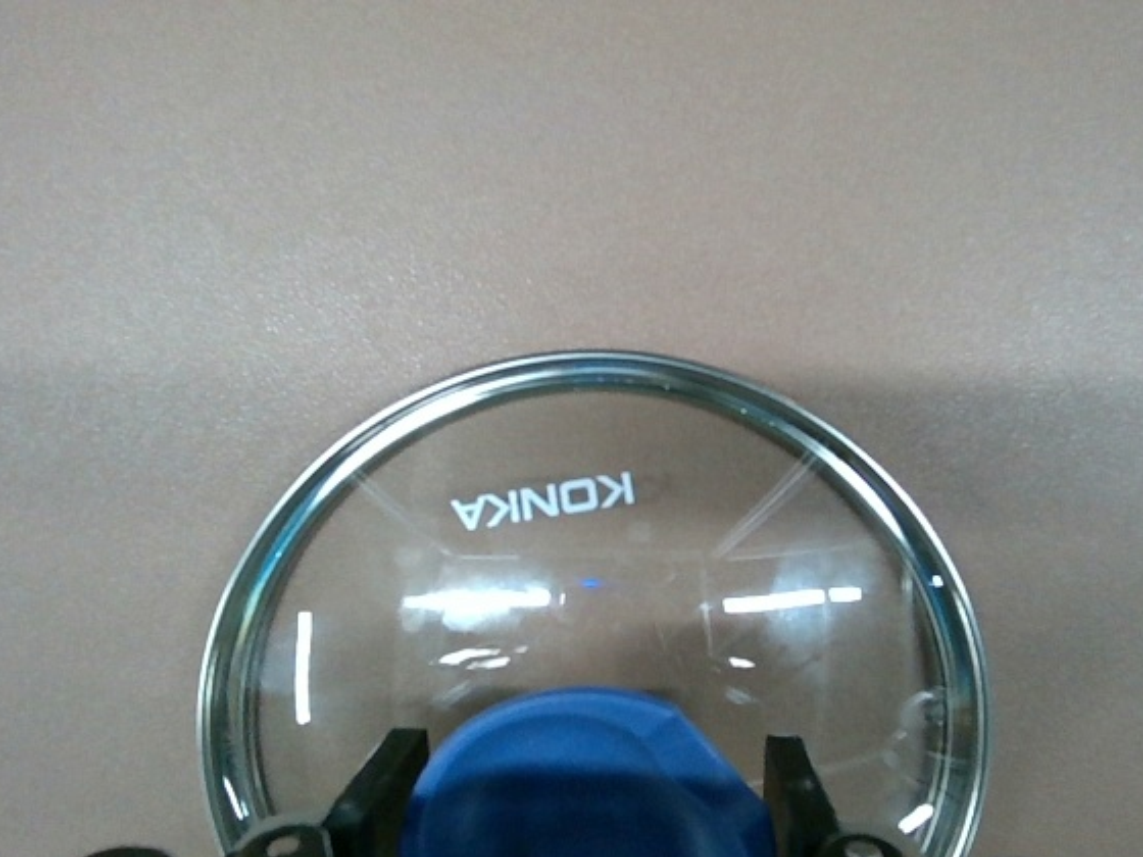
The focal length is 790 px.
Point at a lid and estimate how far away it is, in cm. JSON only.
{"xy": [635, 521], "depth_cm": 17.6}
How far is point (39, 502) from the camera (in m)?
0.17
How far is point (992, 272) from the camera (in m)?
0.17
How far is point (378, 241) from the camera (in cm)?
16.7
